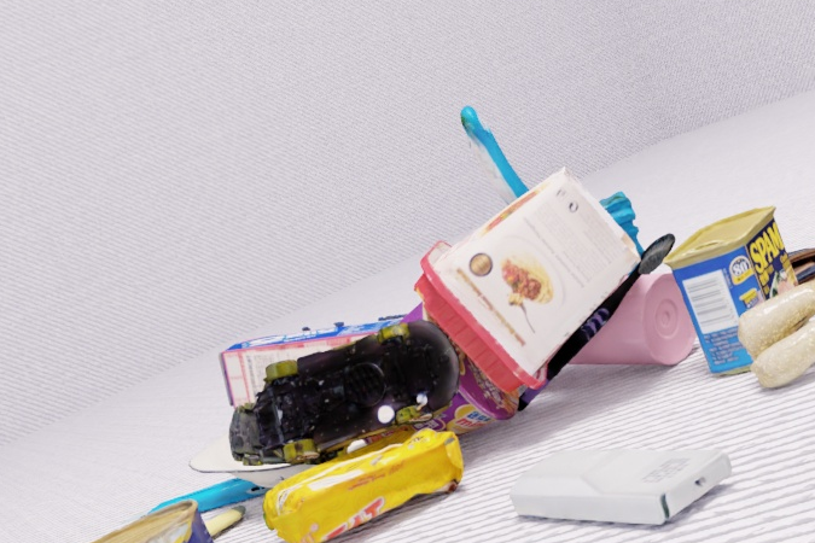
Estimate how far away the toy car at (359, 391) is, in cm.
75.2
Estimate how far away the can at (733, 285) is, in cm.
72.4
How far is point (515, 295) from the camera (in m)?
0.691
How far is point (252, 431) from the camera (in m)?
0.797
